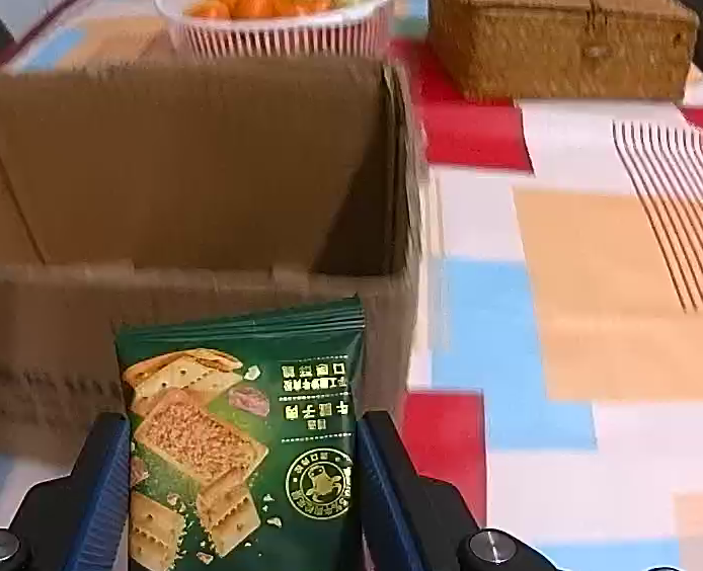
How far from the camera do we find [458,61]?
0.55 metres

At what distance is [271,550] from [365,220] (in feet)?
0.81

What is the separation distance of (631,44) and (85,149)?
1.575ft

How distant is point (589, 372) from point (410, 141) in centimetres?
19.0

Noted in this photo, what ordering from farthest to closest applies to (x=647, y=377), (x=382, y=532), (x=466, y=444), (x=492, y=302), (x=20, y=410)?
(x=492, y=302) > (x=647, y=377) > (x=466, y=444) > (x=20, y=410) > (x=382, y=532)

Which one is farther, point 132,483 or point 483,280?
point 483,280

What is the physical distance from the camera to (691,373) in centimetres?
33.0

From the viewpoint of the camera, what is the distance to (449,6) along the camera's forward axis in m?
0.54

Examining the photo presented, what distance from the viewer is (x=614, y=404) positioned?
0.32 m

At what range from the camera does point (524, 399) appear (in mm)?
321

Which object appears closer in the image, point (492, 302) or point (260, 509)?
point (260, 509)

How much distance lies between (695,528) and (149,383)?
27.9 centimetres

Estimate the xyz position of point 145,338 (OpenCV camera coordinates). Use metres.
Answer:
(-0.041, 0.011, 0.120)

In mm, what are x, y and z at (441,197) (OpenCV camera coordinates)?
(65, -62, 441)

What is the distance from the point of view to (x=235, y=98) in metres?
0.28

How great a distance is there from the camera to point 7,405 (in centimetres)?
23.9

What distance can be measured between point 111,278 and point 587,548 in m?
0.24

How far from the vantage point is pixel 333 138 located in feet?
0.98

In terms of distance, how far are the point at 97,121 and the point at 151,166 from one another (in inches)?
1.50

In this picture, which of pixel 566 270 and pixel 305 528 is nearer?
pixel 305 528

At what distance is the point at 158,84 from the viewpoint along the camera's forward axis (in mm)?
280

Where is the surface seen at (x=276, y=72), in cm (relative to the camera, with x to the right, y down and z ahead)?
(-3.3, -9.8, 27.6)

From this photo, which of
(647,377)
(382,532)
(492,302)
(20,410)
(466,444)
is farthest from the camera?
(492,302)
